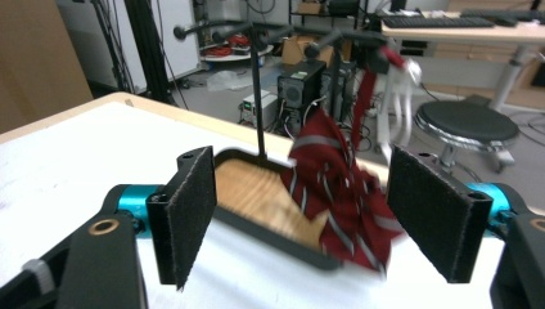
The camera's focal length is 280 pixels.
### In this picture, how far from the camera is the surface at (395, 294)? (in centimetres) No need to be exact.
24 centimetres.

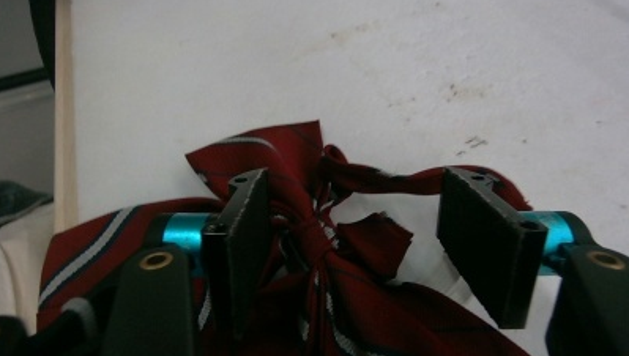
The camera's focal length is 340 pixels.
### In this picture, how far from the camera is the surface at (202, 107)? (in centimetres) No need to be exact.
17 centimetres.

